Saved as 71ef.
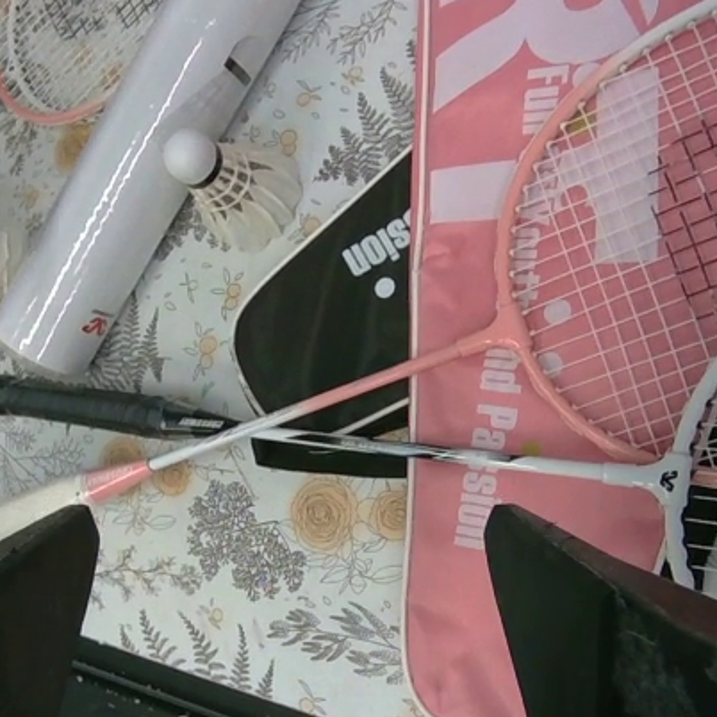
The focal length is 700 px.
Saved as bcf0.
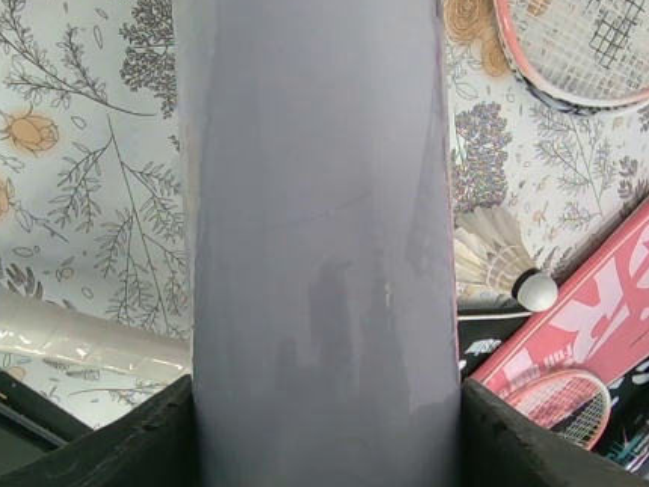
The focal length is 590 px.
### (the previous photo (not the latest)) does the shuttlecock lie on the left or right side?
left

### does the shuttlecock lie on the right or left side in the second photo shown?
right

